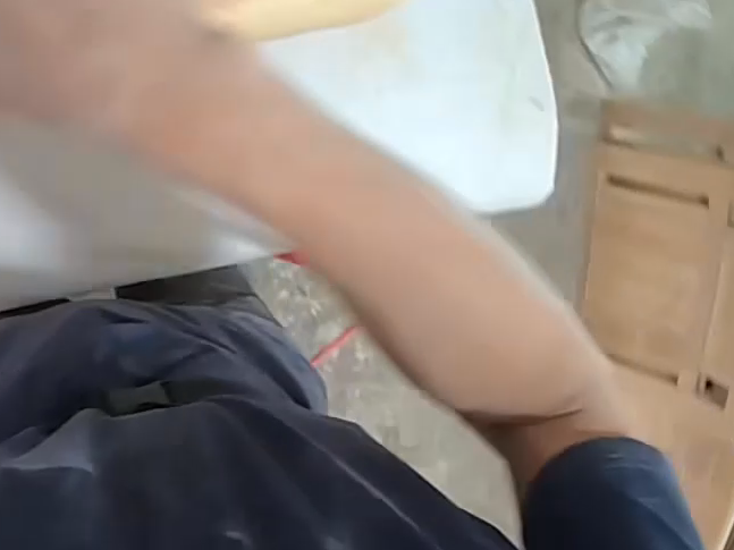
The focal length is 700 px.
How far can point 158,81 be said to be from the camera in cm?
23.3

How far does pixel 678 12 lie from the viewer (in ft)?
4.954

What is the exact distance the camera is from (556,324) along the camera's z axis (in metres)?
0.313

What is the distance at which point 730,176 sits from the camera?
1.451 m

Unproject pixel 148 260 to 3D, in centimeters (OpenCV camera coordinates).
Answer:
(-20.3, -1.5, 62.9)

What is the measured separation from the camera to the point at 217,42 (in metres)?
0.246

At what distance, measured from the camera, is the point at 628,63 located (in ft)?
5.448

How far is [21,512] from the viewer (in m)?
0.225

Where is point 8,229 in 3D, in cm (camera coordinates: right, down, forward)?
(-31.1, -4.3, 55.4)

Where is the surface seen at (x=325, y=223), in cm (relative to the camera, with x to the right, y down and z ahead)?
(-1.5, -1.9, 26.1)

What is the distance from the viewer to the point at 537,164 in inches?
30.25

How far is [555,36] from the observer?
1.627 meters
